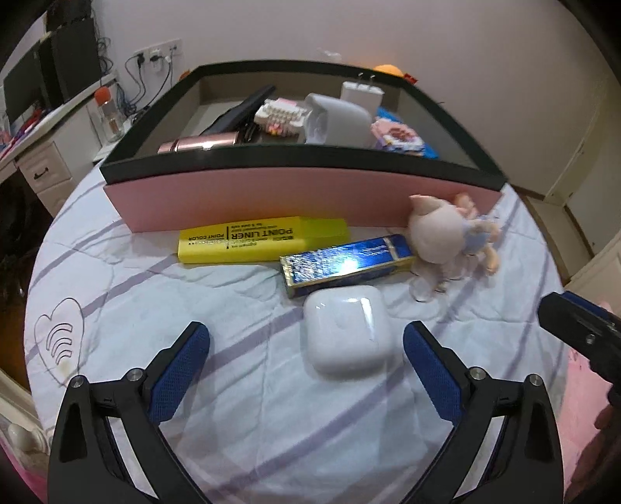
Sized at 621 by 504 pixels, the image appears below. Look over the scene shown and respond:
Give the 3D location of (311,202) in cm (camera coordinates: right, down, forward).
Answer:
(0.4, -3.0, 13.5)

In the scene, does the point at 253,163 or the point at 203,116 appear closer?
the point at 253,163

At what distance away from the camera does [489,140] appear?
3.834 feet

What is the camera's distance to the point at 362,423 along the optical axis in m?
0.09

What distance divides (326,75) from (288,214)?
0.24 m

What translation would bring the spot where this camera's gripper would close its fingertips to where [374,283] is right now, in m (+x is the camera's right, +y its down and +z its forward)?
(0.041, -0.018, 0.006)

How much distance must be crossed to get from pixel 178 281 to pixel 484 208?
0.22 metres

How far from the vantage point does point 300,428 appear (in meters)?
0.09

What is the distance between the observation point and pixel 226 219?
13.9cm

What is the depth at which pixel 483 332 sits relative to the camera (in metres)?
0.12

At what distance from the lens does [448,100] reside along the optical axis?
0.95 meters

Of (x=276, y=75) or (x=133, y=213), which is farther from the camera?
(x=276, y=75)

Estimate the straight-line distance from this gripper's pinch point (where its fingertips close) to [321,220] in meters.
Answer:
0.06

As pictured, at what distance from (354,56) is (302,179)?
1111 millimetres

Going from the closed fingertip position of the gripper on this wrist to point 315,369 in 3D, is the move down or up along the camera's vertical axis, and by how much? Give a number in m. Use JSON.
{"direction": "down", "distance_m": 0.020}

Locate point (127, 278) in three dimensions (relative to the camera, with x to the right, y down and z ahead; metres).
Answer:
(-0.111, 0.015, 0.120)

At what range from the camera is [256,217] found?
140 millimetres

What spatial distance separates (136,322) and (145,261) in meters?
0.04

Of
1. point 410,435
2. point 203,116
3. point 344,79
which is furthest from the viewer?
point 344,79

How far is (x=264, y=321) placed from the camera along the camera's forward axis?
118mm

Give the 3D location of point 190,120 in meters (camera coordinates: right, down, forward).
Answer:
(-0.134, -0.158, 0.225)

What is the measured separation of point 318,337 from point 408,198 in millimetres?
100

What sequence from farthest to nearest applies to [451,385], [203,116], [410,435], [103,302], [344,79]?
[344,79], [203,116], [103,302], [410,435], [451,385]

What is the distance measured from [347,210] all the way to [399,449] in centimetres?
14.0

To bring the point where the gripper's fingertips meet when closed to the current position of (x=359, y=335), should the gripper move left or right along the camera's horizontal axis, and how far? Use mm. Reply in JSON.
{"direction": "right", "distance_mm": 25}

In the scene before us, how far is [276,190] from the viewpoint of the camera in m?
0.13

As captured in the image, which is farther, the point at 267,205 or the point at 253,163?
the point at 267,205
